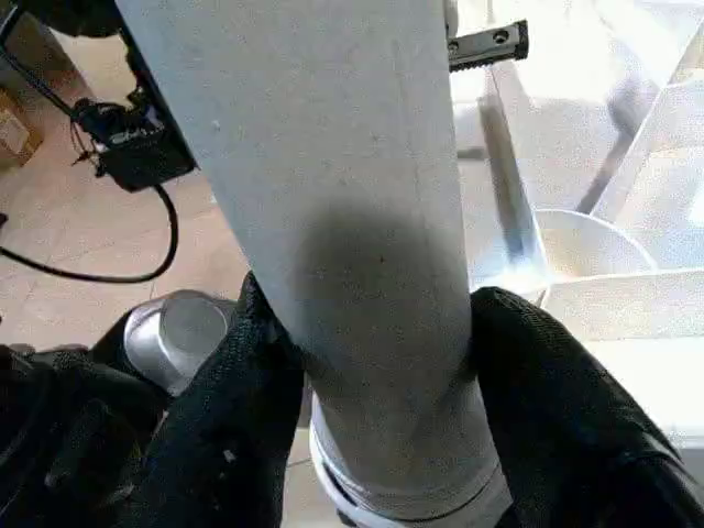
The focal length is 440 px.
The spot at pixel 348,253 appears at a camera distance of 0.068 metres.
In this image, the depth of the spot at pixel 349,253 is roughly 0.068 metres.
